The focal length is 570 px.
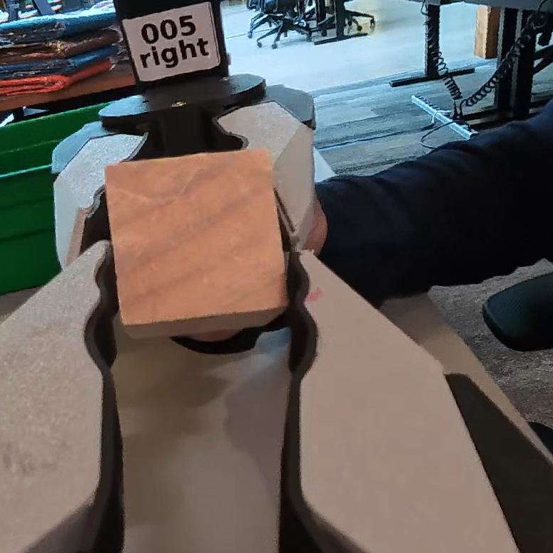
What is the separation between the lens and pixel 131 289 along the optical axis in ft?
0.416

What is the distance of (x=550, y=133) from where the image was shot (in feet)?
1.371

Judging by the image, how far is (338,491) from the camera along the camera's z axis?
0.242 ft

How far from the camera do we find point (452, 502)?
0.074 m

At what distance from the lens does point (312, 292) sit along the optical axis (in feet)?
0.380

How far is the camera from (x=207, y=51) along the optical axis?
0.873 feet
